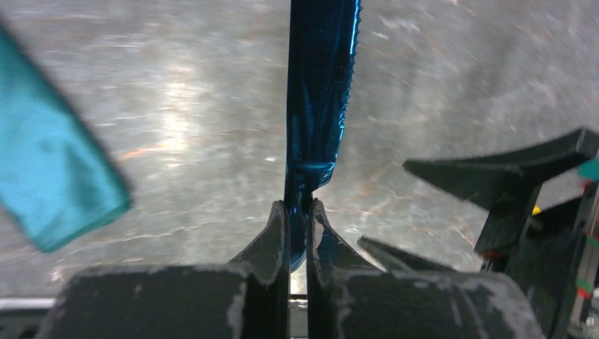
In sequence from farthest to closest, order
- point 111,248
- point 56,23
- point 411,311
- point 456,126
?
point 456,126 → point 111,248 → point 56,23 → point 411,311

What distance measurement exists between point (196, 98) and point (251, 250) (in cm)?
20.7

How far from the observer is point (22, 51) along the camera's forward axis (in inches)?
8.85

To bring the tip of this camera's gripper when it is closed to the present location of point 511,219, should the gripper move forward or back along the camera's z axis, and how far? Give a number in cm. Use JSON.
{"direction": "forward", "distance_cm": 5.8}

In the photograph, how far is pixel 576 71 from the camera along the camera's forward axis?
326 mm

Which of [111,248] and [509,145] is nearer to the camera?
[111,248]

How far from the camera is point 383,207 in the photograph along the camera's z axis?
0.34 m

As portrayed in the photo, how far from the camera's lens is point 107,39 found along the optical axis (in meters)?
0.23

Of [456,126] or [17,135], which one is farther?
[456,126]

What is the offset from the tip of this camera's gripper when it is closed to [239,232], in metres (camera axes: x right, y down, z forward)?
(-0.064, 0.045, 0.163)

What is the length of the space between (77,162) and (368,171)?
0.855 feet

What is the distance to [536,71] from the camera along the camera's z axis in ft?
1.04

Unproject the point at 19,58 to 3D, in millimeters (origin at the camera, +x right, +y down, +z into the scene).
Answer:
(-207, -81, 220)

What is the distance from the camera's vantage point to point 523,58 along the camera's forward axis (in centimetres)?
30.9

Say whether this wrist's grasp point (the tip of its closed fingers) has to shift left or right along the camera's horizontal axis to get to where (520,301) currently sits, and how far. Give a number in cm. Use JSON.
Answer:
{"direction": "right", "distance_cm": 2.5}

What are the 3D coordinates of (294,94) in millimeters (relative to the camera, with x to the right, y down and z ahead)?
(-4, -26, 106)

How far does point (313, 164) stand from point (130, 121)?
206 millimetres

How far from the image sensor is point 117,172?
0.882 ft

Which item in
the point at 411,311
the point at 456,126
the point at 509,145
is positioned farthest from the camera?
the point at 509,145

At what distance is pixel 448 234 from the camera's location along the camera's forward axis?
368mm

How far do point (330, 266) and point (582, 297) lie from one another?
5.23 inches

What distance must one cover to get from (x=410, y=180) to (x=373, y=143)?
0.209 feet

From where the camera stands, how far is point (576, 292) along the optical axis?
0.13 m

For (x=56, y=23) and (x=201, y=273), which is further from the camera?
(x=56, y=23)

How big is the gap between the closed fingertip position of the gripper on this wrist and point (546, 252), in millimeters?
131

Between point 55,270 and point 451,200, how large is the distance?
16.39 inches

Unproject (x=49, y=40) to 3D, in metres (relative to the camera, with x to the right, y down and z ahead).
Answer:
(-0.191, -0.097, 0.227)
